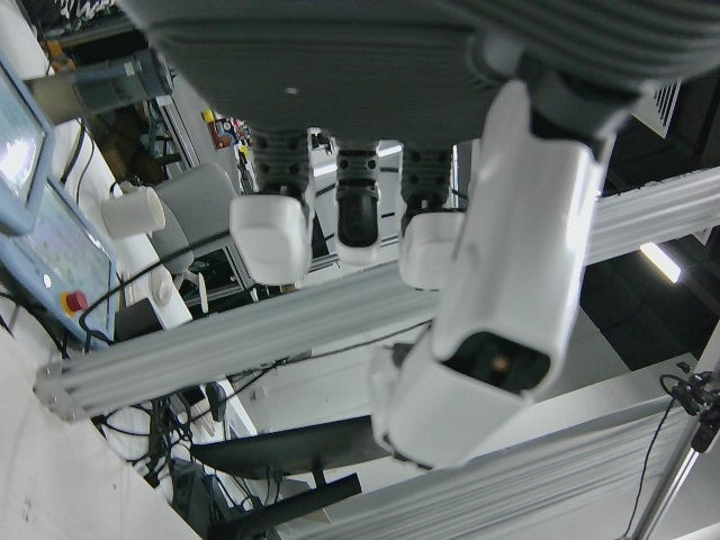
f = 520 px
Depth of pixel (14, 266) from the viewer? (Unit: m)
0.605 metres

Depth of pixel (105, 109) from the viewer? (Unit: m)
0.857 metres

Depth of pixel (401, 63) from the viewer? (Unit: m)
0.092 metres

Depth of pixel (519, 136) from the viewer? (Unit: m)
0.092 metres

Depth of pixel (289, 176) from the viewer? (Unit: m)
0.173 metres

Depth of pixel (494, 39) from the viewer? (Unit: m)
0.086 metres

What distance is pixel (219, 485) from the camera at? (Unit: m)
1.200 metres

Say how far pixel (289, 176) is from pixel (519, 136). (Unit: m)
0.096 metres

